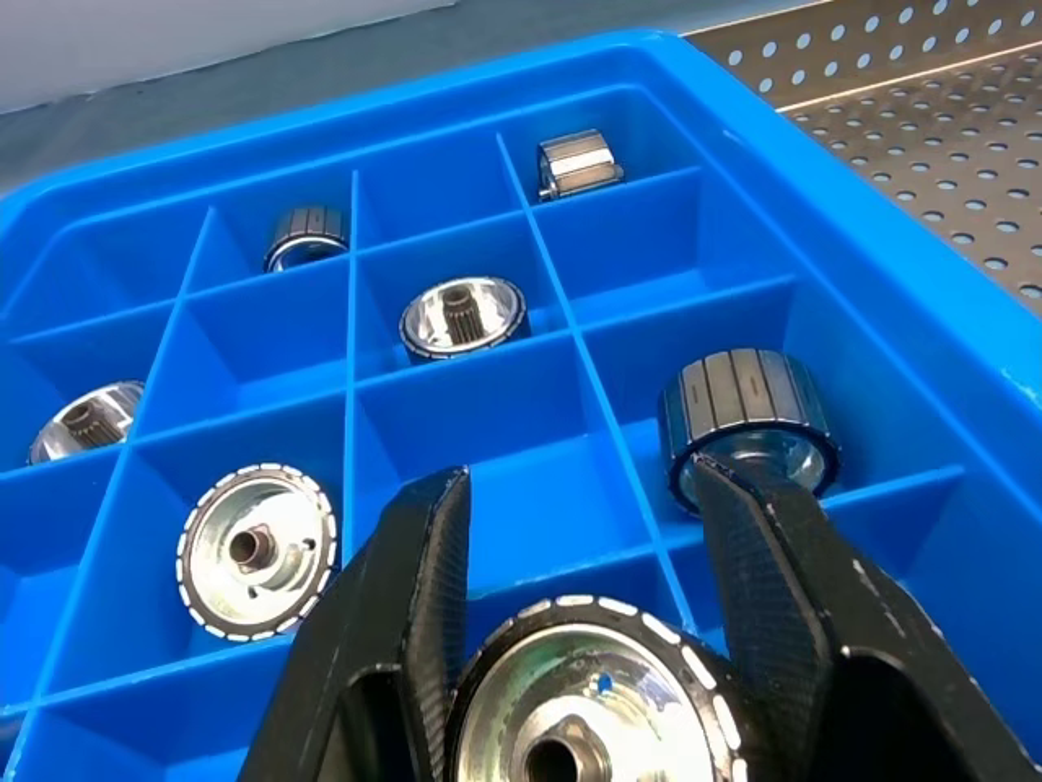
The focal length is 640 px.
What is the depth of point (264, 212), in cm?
21.0
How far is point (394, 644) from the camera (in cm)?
6.3
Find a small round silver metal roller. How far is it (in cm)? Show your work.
Location: (743, 406)
Endpoints: (662, 439), (824, 415)
Size in pixels = sqrt((824 - 662)^2 + (439 - 415)^2) = 164 px
Real size ≈ 3.3 cm
Depth = focal length * real size / size in pixels = 640 * 3.3 / 164 = 12.9 cm
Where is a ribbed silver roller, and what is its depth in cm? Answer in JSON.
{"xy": [313, 232], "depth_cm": 19.9}
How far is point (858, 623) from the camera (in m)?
0.063
